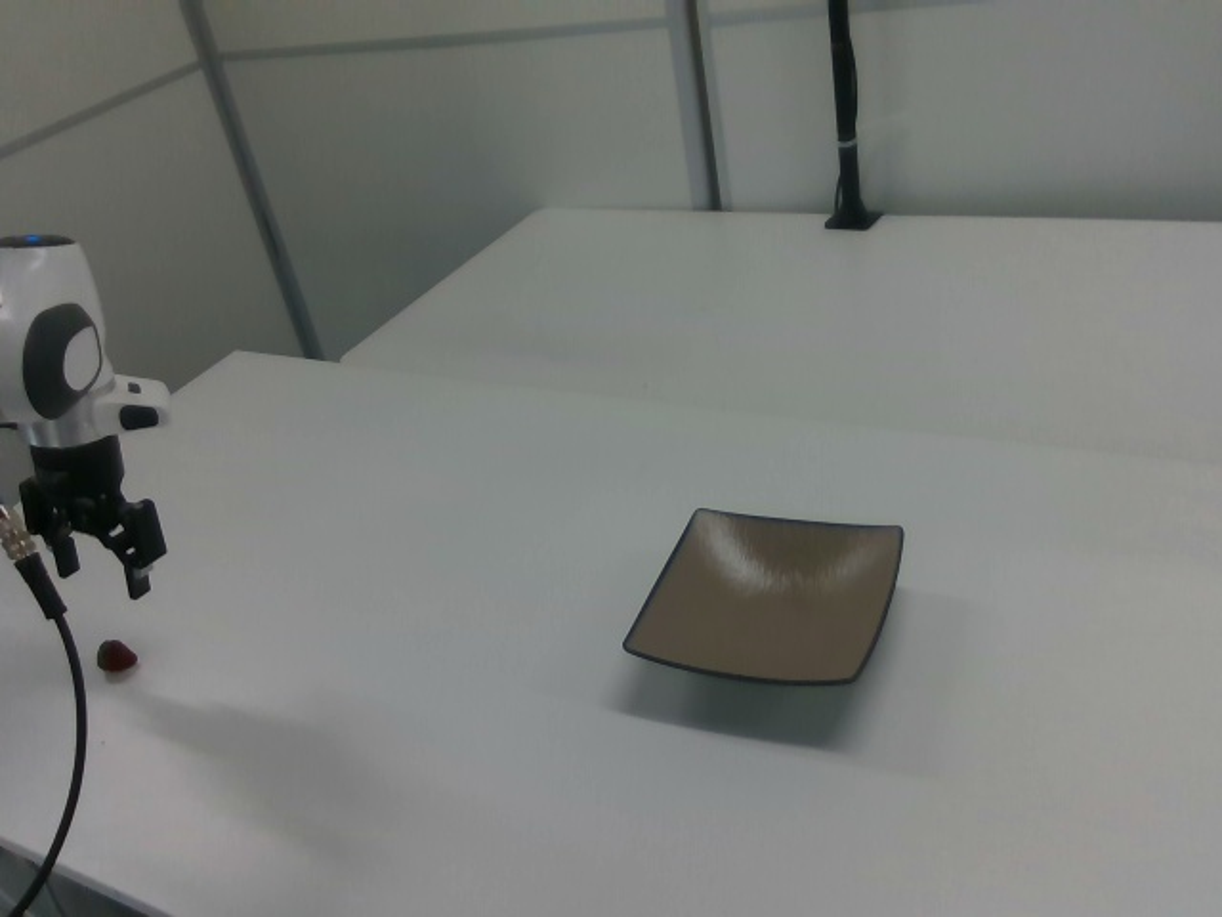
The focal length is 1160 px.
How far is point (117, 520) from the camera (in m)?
1.102
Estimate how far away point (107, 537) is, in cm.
108.7
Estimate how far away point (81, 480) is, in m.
1.053
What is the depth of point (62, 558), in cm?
114.3
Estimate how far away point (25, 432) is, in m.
1.027
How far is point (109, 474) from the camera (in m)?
1.071
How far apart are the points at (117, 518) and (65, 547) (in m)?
0.087
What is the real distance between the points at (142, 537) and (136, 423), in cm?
10.9
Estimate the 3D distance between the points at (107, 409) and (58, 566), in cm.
20.8
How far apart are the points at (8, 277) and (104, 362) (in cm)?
12.1
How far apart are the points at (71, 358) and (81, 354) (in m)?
0.017
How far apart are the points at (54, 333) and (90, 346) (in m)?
0.048
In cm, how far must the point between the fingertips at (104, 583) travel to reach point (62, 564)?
4.6
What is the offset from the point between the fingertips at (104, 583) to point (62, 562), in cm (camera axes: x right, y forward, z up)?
-4.2, 0.0, 2.1
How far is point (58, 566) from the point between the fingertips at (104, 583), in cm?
4.8
